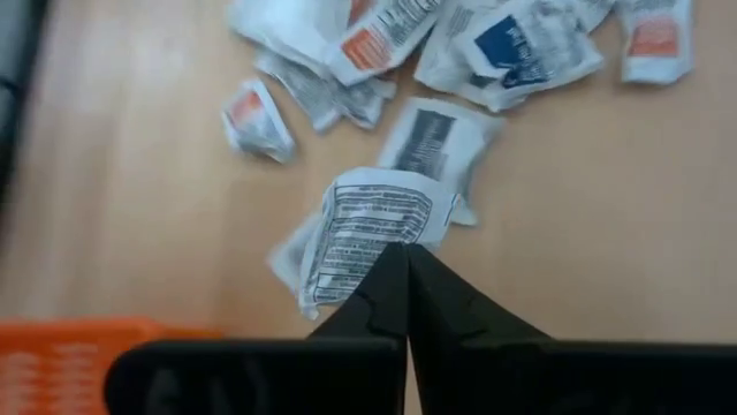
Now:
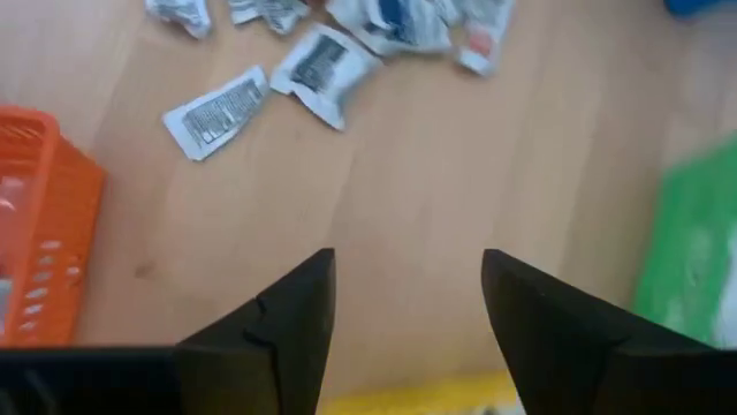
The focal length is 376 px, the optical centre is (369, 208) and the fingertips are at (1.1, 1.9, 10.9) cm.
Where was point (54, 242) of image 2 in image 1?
out of view
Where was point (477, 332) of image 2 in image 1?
out of view
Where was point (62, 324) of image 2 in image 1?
out of view
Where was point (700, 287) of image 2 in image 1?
out of view
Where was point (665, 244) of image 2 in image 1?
out of view
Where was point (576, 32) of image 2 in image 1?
out of view
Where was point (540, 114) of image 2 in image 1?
out of view
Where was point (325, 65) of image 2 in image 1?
[431, 149]
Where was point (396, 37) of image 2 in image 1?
[517, 81]
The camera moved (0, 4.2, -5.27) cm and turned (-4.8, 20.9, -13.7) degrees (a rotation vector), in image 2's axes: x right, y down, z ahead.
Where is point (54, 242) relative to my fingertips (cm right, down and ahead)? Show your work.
Match in image 1: out of view, so can't triangulate
Estimated depth ≈ 16.4 cm
Right of the camera ≈ -13.9 cm
Down from the camera ≈ 1.5 cm
From the fingertips = (right, down, depth) - fingertips = (-13.9, 1.5, 16.4) - (1.1, 1.9, 10.9) = (-15.0, -0.4, 5.5) cm
Would closing now pinch that exact spot? no
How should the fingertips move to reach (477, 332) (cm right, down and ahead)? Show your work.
Match in image 1: out of view, so can't triangulate
Estimated depth ≈ 21.6 cm
Right of the camera = (x - centre x) * depth / focal length = (477 - 369) * 21.6 / 376 = 6.2 cm
Down from the camera = (y - centre y) * depth / focal length = (332 - 208) * 21.6 / 376 = 7.1 cm
From the fingertips = (right, down, depth) - fingertips = (6.2, 7.1, 21.6) - (1.1, 1.9, 10.9) = (5.1, 5.2, 10.7) cm
Would closing now pinch that exact spot? no
